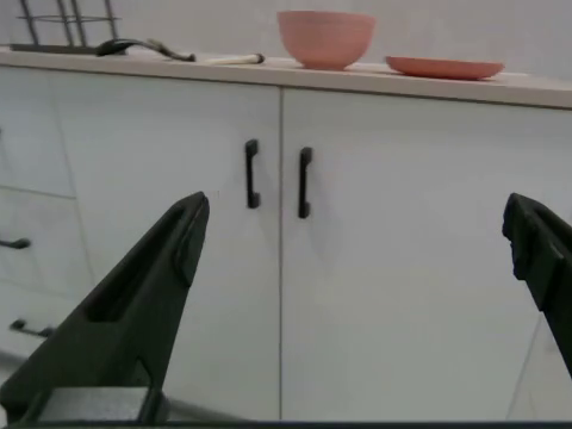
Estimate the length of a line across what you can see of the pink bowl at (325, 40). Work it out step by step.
Physical size: about 12.7 cm
Endpoints: (281, 37), (368, 43)
Size in pixels = sqrt((368 - 281)^2 + (43 - 37)^2) = 87 px
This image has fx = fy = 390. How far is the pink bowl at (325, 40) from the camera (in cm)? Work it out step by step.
Depth = focal length * physical size / size in pixels = 390 * 12.7 / 87 = 56.9 cm
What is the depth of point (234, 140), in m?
0.563
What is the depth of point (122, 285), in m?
0.091
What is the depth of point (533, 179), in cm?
47.0
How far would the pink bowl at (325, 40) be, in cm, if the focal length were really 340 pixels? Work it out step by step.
Depth = focal length * physical size / size in pixels = 340 * 12.7 / 87 = 49.6 cm
